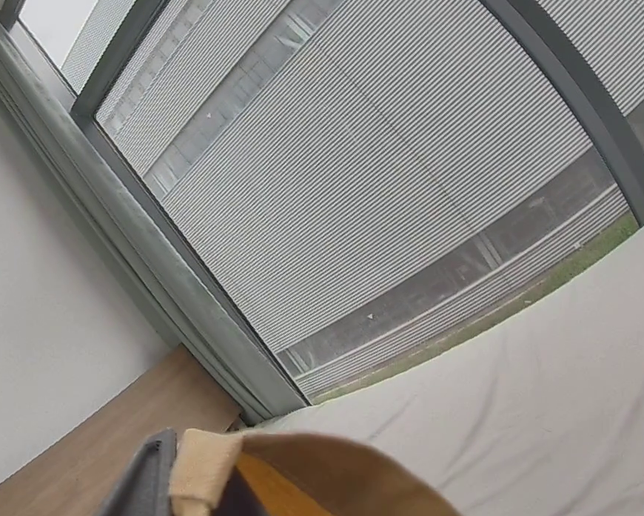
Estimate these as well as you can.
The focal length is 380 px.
Q: How far is the surface at 454,295 from where the picture was taken?
A: Around 4.5 feet.
Q: From where the camera is, is the surface at 78,78 the more distant one compared to the surface at 146,388? Write 1 for yes and 0 for no.
A: 1
Q: how far the surface at 41,145 from the surface at 78,78
A: Around 1.4 feet.
